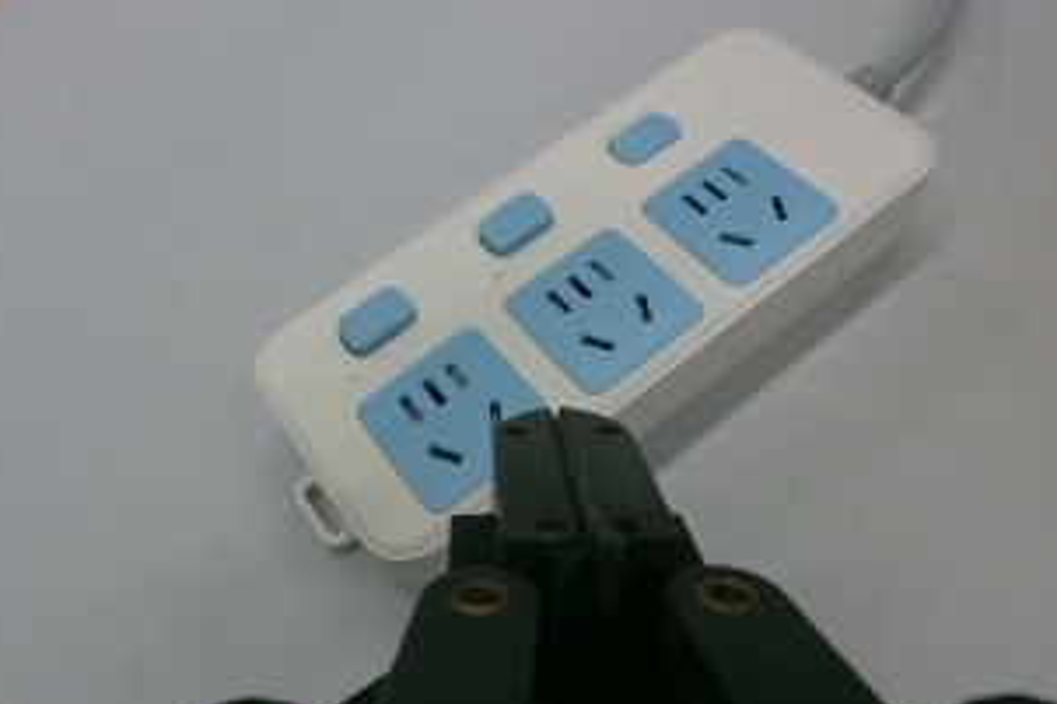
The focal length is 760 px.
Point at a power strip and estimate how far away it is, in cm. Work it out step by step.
Location: (624, 267)
Edges: (296, 493), (877, 102)
Apparent size = √((877 - 296)² + (493 - 102)²) = 700 px
Actual size ≈ 17.9 cm
Depth = focal length × actual size / apparent size = 760 × 17.9 / 700 = 19.4 cm
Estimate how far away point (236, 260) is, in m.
0.238
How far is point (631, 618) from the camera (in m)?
0.080
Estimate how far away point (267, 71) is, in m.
0.276
